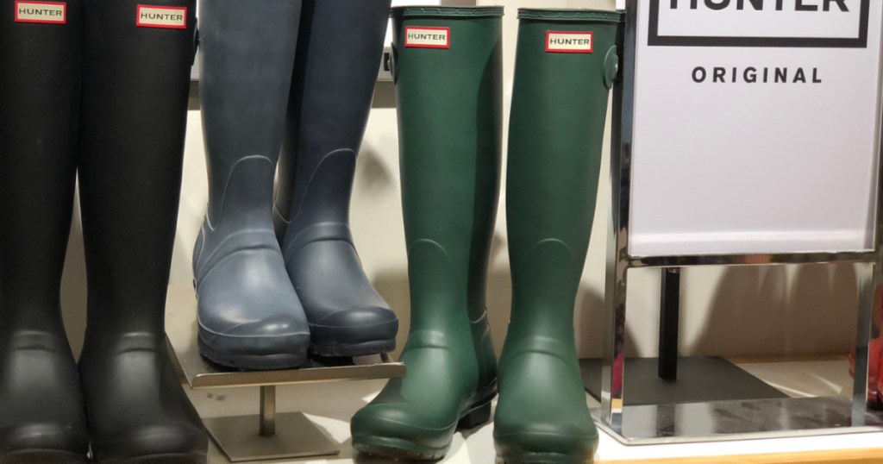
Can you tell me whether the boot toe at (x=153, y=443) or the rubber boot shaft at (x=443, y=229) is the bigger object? rubber boot shaft
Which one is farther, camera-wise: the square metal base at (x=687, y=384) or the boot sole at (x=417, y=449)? square metal base
